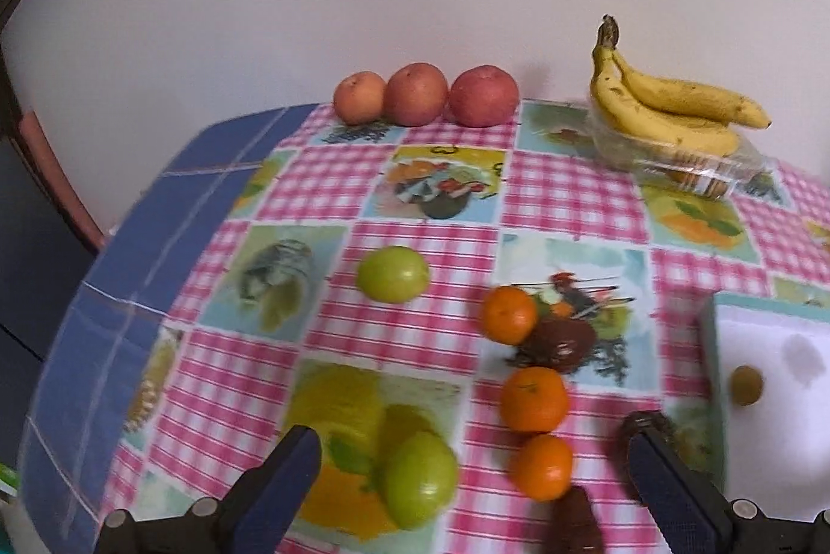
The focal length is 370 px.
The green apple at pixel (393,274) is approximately 4.9 centimeters in width.
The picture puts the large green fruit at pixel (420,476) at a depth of 16.5 centimeters.
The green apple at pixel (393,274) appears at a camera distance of 23.1 centimeters.
